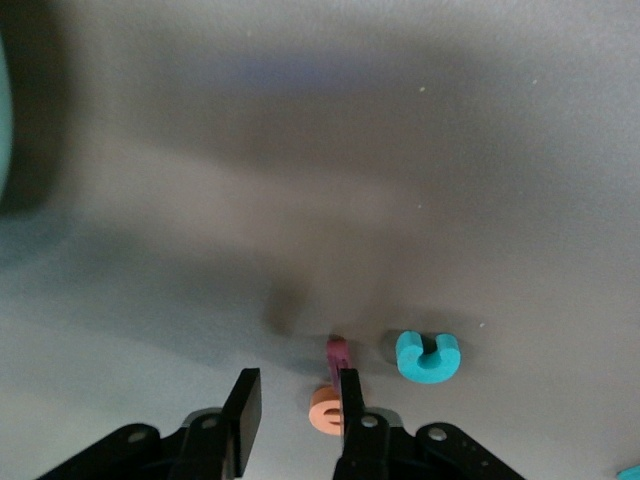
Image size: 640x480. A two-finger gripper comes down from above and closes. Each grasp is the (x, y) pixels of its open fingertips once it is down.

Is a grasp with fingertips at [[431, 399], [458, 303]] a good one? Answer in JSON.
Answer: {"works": true}

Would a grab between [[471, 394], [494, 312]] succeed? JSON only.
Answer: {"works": false, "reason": "misses"}

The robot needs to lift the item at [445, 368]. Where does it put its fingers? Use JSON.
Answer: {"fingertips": [[417, 388], [433, 316]]}

